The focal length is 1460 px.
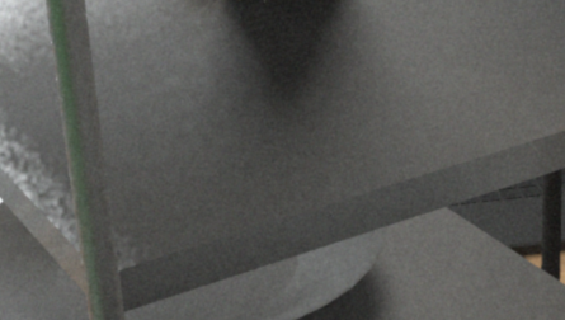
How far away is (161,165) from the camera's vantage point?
57.6 centimetres

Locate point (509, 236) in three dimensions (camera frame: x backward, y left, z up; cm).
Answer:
(-122.4, -19.1, -6.4)

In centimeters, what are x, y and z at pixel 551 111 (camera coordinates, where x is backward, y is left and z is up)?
(-60.0, -11.1, 2.0)

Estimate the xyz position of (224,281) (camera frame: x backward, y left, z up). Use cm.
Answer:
(-82.6, 3.3, -6.9)

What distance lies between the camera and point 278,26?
712 millimetres

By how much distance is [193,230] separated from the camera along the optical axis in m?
0.525

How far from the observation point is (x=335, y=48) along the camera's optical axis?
67.9cm

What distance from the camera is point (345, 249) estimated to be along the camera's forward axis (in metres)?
0.828

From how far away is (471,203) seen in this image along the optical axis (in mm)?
1283

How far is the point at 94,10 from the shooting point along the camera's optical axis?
2.458ft

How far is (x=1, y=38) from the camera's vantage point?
0.720m

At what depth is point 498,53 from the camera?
0.661 meters
